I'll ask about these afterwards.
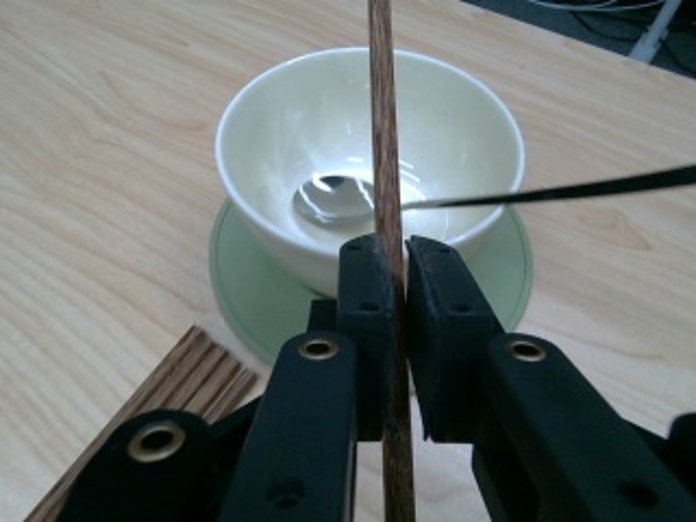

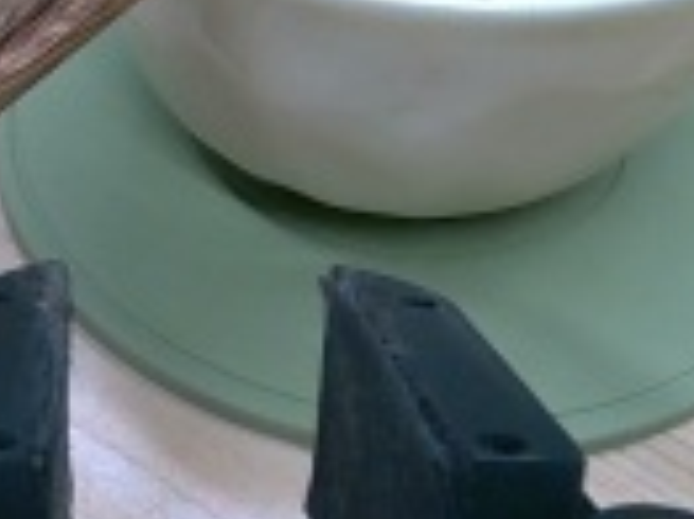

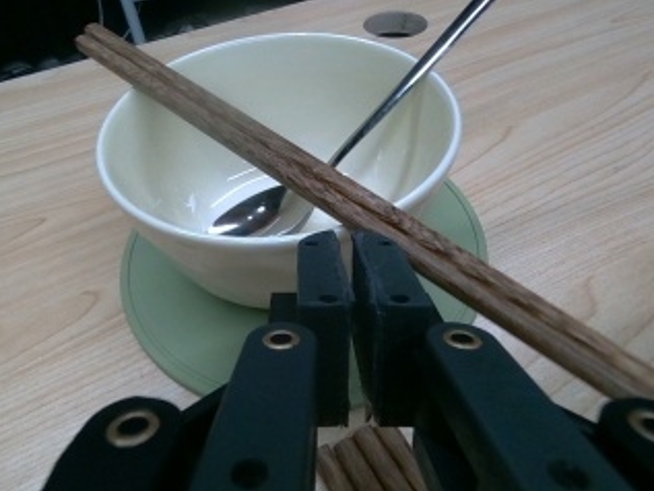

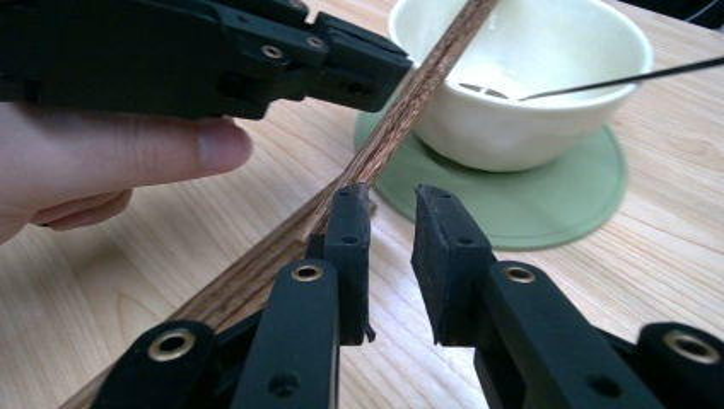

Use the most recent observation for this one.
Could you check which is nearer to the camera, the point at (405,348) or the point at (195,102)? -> point at (195,102)
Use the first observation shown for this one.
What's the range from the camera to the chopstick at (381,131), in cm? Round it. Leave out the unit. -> 11
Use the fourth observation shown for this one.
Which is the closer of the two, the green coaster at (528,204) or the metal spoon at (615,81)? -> metal spoon
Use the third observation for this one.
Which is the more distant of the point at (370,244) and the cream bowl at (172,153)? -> cream bowl at (172,153)
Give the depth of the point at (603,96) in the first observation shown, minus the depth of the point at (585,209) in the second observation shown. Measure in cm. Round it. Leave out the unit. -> 10
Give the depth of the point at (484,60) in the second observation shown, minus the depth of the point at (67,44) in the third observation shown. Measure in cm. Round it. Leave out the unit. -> -149
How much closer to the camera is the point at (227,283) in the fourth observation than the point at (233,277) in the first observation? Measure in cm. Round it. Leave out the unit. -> 6
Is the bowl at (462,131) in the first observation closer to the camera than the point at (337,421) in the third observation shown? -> No
